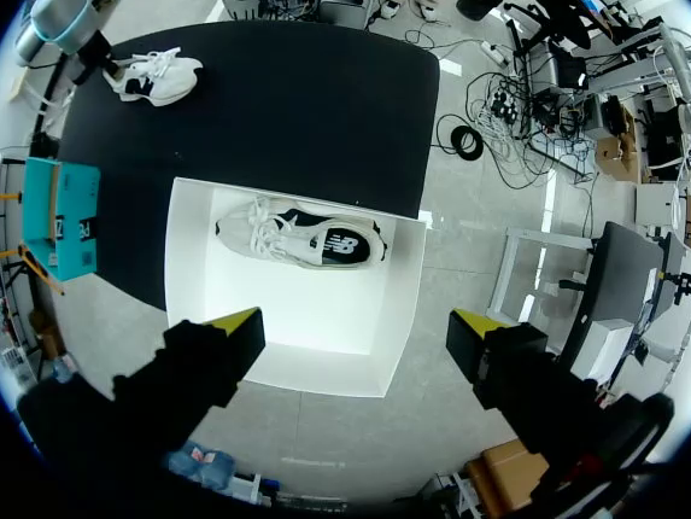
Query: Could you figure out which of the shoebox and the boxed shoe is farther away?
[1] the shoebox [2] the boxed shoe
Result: 1
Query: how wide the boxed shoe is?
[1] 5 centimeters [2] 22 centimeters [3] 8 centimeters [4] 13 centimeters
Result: 3
